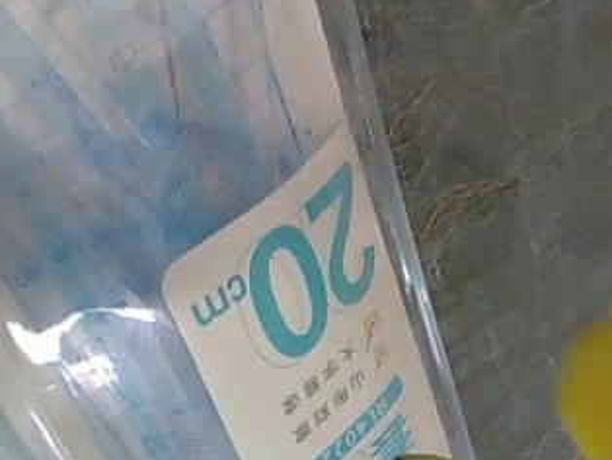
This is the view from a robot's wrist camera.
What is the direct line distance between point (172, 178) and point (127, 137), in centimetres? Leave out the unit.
1.1
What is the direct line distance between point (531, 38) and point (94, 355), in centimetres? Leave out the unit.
11.0
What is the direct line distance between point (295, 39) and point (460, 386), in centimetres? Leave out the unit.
9.4
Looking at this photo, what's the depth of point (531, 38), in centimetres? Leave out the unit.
16.5
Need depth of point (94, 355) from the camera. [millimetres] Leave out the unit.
120
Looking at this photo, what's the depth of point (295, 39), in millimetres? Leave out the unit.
128
